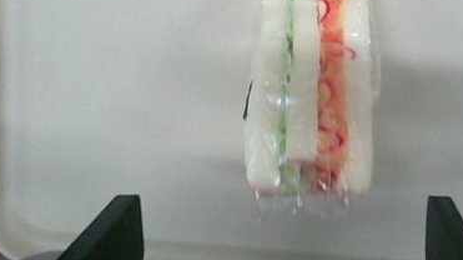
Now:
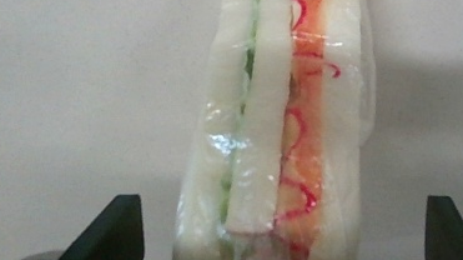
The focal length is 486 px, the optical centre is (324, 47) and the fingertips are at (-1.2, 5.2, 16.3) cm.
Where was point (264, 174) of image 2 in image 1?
[308, 123]
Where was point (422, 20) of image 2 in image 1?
[409, 19]
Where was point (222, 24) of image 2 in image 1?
[267, 15]
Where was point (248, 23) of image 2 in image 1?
[287, 16]
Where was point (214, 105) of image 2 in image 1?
[268, 75]
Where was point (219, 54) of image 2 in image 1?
[267, 38]
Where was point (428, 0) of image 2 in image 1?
[415, 3]
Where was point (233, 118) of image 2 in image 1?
[283, 84]
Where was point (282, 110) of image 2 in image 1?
[316, 80]
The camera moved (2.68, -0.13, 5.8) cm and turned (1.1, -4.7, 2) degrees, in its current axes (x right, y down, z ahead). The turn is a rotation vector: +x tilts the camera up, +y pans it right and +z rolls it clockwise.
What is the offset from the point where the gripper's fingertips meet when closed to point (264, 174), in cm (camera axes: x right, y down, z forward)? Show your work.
In image 1: (308, 123)
Lens distortion: small
Corrected for the turn = (308, 123) rotated by (-1.1, 4.7, -2) degrees = (351, 132)
Parallax in x = 351 − 264 = 87 px
Pixels from centre = 351 − 324 = 27 px
Depth = (focal length × move right − pixels from centre × move ahead) ÷ parallax = (486 × 2.68 − 27 × 5.8) ÷ 87 = (1302.48 − 156.6) ÷ 87 = 1145.88 ÷ 87 = 13.2 cm
Right of the camera = (x − centre x) × depth ÷ focal length = (264 − 324) × 13.2 ÷ 486 = -1.6 cm
Down from the camera = (y − centre y) × depth ÷ focal length = (174 − 47) × 13.2 ÷ 486 = 3.4 cm
Offset = (right, down, depth) − fingertips = (-1.6, 3.4, 13.2) − (-1.2, 5.2, 16.3) = (-0.4, -1.8, -3.1) cm
Would the fingertips close on that exact spot? no
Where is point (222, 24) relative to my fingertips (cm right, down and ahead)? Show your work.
In image 1: (267, 15)
Lens distortion: small
Corrected for the turn = (267, 15) rotated by (-1.1, 4.7, -2) degrees = (306, 26)
Parallax in x = 306 − 222 = 84 px
Pixels from centre = 306 − 324 = -18 px
Depth = (focal length × move right − pixels from centre × move ahead) ÷ parallax = (486 × 2.68 − (-18) × 5.8) ÷ 84 = (1302.48 − (-104.4)) ÷ 84 = 1406.88 ÷ 84 = 16.7 cm
Right of the camera = (x − centre x) × depth ÷ focal length = (222 − 324) × 16.7 ÷ 486 = -3.5 cm
Down from the camera = (y − centre y) × depth ÷ focal length = (24 − 47) × 16.7 ÷ 486 = -0.8 cm
Offset = (right, down, depth) − fingertips = (-3.5, -0.8, 16.7) − (-1.2, 5.2, 16.3) = (-2.3, -6.0, 0.4) cm
Would the fingertips close on that exact spot? no
